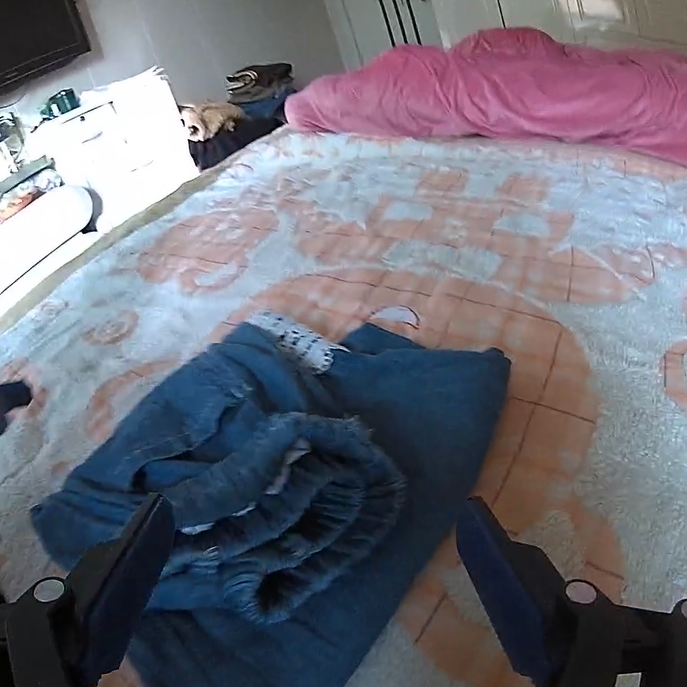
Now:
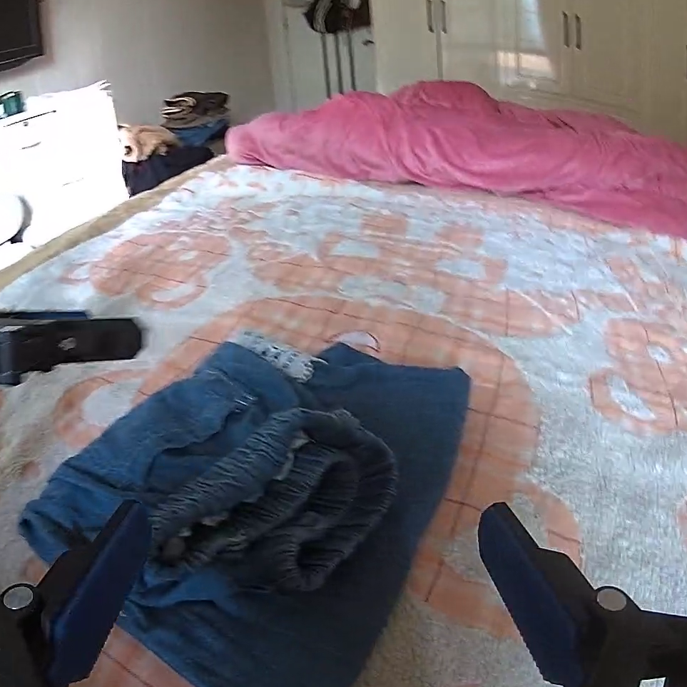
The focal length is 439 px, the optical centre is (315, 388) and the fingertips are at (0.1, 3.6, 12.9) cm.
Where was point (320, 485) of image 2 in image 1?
[312, 503]
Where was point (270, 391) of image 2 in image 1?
[273, 385]
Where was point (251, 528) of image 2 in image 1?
[225, 547]
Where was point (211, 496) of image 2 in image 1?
[192, 509]
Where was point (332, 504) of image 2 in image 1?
[328, 523]
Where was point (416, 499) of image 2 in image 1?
[426, 519]
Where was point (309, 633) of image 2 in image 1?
[275, 665]
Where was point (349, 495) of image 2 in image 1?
[348, 514]
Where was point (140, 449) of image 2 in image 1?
[127, 461]
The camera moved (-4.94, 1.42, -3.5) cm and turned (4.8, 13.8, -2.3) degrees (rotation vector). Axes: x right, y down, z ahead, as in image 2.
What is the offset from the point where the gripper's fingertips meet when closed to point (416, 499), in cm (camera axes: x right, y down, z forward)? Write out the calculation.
Same point in image 1: (426, 519)
Lens distortion: small
Without the rotation = (426, 519) rotated by (-4.8, -13.8, 2.3) degrees = (314, 558)
Disparity in x = 314 - 416 = -102 px
Pixels from centre = 314 - 315 = -1 px
Depth = (focal length * move right - pixels from centre * move ahead) / disparity = (439 * (-4.94) - (-1) * (-3.5)) / (-102) = (-2168.66 - 3.5) / (-102) = -2172.16 / (-102) = 21.3 cm
Right of the camera: about 5.1 cm
Down from the camera: about 5.6 cm
From the fingertips = (right, down, depth) - fingertips = (5.1, 5.6, 21.3) - (0.1, 3.6, 12.9) = (5.0, 2.0, 8.4) cm
Between the fingers? no
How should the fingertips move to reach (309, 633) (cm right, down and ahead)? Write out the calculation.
Same point in image 1: (275, 665)
Lens distortion: significant, but it mostly cancels in the depth
Without the rotation = (275, 665) rotated by (-4.8, -13.8, 2.3) degrees = (144, 734)
Disparity in x = 144 - 309 = -165 px
Pixels from centre = 144 - 315 = -171 px
Depth = (focal length * move right - pixels from centre * move ahead) / disparity = (439 * (-4.94) - (-171) * (-3.5)) / (-165) = (-2168.66 - 598.5) / (-165) = -2767.16 / (-165) = 16.8 cm
Right of the camera: about -0.2 cm
Down from the camera: about 10.6 cm
From the fingertips = (right, down, depth) - fingertips = (-0.2, 10.6, 16.8) - (0.1, 3.6, 12.9) = (-0.3, 7.0, 3.9) cm
Between the fingers? no
